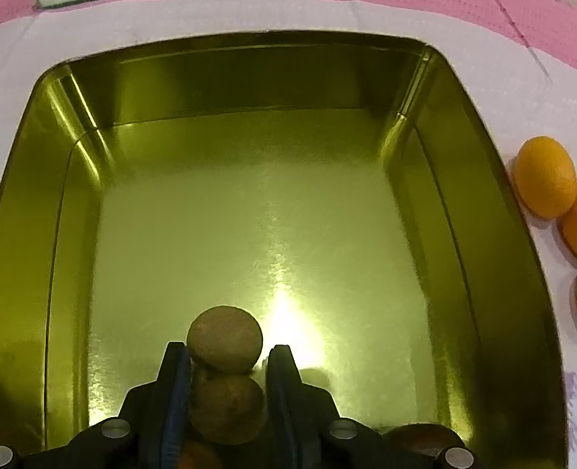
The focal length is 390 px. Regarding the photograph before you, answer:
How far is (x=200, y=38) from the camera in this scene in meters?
0.137

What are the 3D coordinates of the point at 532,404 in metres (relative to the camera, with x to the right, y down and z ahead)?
(0.083, 0.053, 0.101)

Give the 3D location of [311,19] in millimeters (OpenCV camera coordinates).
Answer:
(19, -137, 221)

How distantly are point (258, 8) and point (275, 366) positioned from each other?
22.0 centimetres

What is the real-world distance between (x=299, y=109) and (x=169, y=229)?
0.084 meters

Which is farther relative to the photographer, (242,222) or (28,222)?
(242,222)

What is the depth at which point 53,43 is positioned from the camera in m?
0.202

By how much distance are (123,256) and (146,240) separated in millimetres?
11

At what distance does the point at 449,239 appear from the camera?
6.25 inches

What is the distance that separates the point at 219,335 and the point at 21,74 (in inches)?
8.30

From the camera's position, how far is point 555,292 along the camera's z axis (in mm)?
155

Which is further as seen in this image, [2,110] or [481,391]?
[2,110]

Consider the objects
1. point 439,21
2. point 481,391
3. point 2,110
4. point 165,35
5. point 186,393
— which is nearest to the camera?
point 186,393

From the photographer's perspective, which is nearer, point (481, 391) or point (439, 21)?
point (481, 391)

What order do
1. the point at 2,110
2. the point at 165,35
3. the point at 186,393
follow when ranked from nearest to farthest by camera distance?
1. the point at 186,393
2. the point at 2,110
3. the point at 165,35

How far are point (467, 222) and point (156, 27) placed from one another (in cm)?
20.8

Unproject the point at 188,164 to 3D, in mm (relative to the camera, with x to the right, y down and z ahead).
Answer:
(-43, -31, 162)

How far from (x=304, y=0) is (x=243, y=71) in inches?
4.86

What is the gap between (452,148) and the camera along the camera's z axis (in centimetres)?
14.9

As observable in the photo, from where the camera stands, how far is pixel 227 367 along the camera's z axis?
11.3 cm

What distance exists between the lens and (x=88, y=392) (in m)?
0.119

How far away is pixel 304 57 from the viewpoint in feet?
0.493

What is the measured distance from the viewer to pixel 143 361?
0.127 metres
